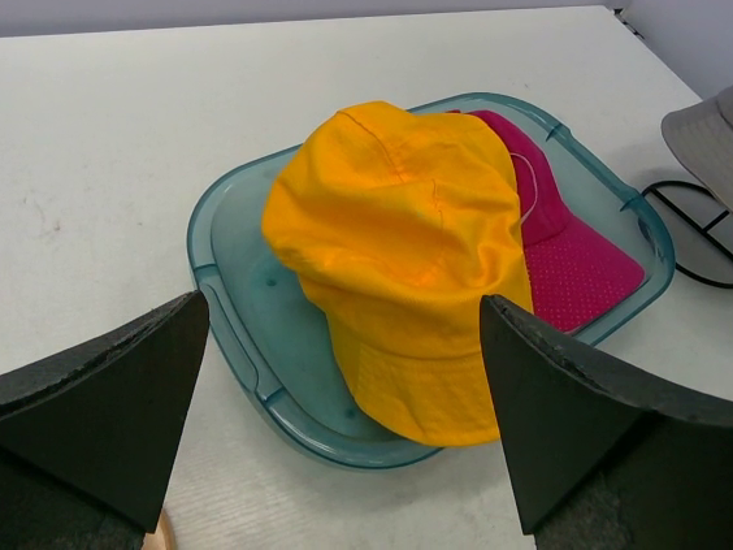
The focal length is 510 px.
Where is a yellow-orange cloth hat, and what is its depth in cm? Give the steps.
Location: (393, 212)
Endpoints: (377, 103), (418, 441)
Span in the image = √((418 − 377)² + (441 − 103)²) = 340 px
Physical span ≈ 21.2 cm
Depth = focal length × physical span / span in the image = 510 × 21.2 / 340 = 31.8 cm
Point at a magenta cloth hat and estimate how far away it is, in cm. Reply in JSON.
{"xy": [580, 271], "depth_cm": 37.5}
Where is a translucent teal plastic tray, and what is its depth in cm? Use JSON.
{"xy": [270, 334], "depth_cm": 40.4}
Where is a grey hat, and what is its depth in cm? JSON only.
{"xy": [724, 137], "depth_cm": 41.8}
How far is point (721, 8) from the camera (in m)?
0.719
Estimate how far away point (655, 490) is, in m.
0.061
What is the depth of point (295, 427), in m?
0.289
